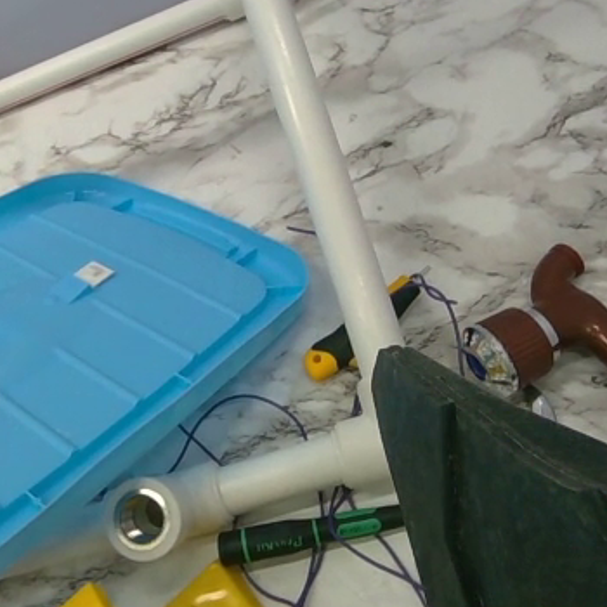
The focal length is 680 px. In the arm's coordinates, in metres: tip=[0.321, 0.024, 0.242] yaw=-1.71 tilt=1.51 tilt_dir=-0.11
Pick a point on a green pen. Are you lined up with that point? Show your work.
Green pen: pixel (245, 545)
Going straight down, the gripper lands at: (358, 581)
Gap right in the picture ≈ -0.050 m
Gap up in the picture ≈ 0.017 m
Picture right, in the arm's axes = (cos(yaw), sin(yaw)) = (cos(-1.71), sin(-1.71)) = (-0.139, -0.990)
Picture up, in the arm's axes = (-sin(yaw), cos(yaw)) = (0.990, -0.139)
Move = gap right · picture right + gap up · picture up = -0.050 · (-0.139, -0.990) + 0.017 · (0.990, -0.139) = (0.024, 0.047) m
Target = tip + move = (0.321, 0.024) + (0.024, 0.047) = (0.345, 0.071) m
Length of the move = √(0.024² + 0.047²) = 0.053 m
Lined up (within 0.02 m)? 0.053 ≥ 0.02, so no
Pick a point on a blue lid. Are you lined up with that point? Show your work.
Blue lid: pixel (113, 302)
Going straight down, the gripper lands at: (358, 581)
Gap right in the picture ≈ -0.112 m
Gap up in the picture ≈ 0.149 m
Picture right, in the arm's axes = (cos(yaw), sin(yaw)) = (cos(-1.71), sin(-1.71)) = (-0.139, -0.990)
Picture up, in the arm's axes = (-sin(yaw), cos(yaw)) = (0.990, -0.139)
Move = gap right · picture right + gap up · picture up = -0.112 · (-0.139, -0.990) + 0.149 · (0.990, -0.139) = (0.163, 0.090) m
Target = tip + move = (0.321, 0.024) + (0.163, 0.090) = (0.484, 0.114) m
Length of the move = √(0.163² + 0.090²) = 0.186 m
Lined up (within 0.02 m)? 0.186 ≥ 0.02, so no
